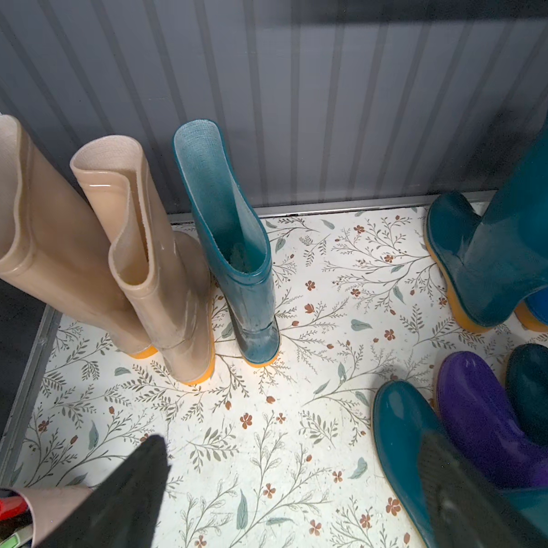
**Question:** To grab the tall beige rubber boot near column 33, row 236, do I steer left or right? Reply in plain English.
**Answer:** Horizontally, the tall beige rubber boot near column 33, row 236 is offset from the gripper to the left.

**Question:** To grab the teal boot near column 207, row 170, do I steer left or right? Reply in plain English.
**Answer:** Horizontally, the teal boot near column 207, row 170 is offset from the gripper to the left.

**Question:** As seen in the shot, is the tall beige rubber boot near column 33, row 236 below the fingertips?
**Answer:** No.

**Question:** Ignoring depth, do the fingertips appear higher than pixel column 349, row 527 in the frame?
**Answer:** Yes.

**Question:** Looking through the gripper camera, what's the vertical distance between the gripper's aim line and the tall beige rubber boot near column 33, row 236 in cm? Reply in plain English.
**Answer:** In the tool frame, the up-or-down offset from the tool line to the tall beige rubber boot near column 33, row 236 is 0.6 centimeters up.

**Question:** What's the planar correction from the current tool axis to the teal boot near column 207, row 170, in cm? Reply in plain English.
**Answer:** Aligning the claw with the teal boot near column 207, row 170 in the gripper's own frame takes 7.0 centimeters left and 4.4 centimeters up.

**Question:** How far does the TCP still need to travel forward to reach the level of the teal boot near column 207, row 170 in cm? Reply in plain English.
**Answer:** Along the tool axis, the teal boot near column 207, row 170 sits beyond the tool tip by 20.5 centimeters.

